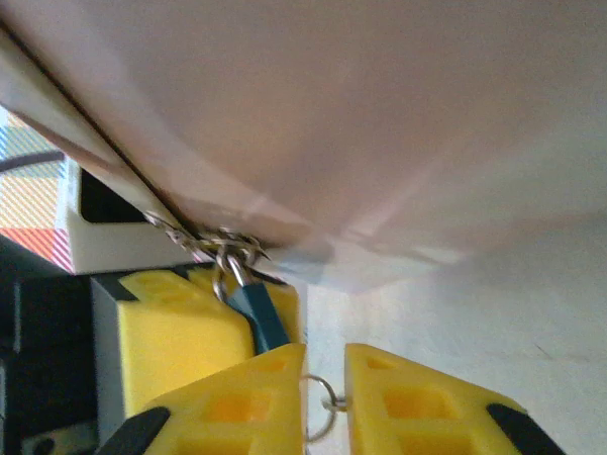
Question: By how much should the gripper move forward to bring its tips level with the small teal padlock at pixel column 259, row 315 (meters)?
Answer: About 0.010 m.

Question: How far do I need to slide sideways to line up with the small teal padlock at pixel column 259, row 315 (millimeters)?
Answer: Left by 17 mm.

